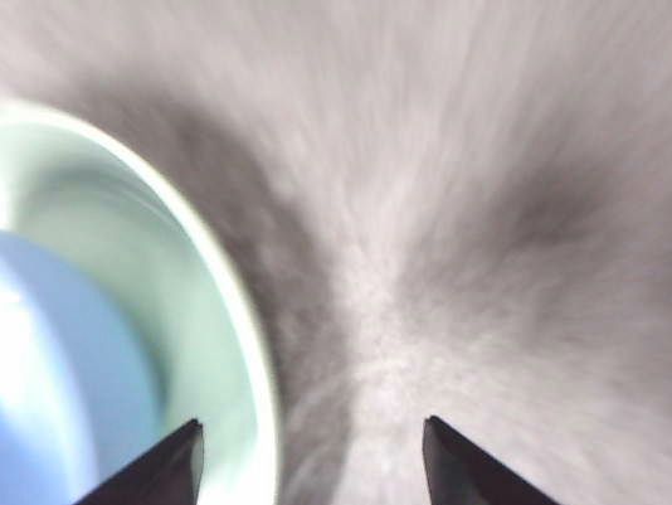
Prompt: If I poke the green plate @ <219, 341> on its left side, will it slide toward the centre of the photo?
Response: yes

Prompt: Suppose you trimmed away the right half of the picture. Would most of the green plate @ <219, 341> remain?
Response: yes

